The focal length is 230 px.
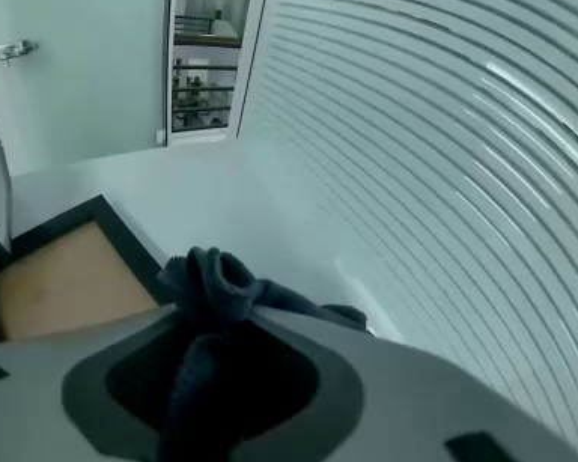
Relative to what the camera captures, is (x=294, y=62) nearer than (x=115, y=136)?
Yes

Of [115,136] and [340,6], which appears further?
[115,136]

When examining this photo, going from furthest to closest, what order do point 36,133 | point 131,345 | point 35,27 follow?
point 36,133 > point 35,27 > point 131,345

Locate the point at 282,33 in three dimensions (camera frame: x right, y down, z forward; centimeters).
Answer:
(1.1, -36.4, 33.7)

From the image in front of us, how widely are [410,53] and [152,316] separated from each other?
13.98 inches

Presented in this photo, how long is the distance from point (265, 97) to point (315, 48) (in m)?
0.156

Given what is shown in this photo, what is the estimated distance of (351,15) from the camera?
9.77 inches

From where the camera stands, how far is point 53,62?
501 mm

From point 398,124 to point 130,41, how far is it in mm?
1268

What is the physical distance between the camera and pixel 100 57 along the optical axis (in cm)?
65.1

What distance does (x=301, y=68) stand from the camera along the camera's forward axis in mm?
345

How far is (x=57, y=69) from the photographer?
541 mm

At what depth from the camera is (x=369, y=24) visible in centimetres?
24.0

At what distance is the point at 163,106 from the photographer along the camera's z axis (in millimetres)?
1070

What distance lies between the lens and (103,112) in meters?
0.860

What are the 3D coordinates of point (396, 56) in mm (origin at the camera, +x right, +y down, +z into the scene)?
(151, -208, 239)

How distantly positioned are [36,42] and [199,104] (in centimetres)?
145.5
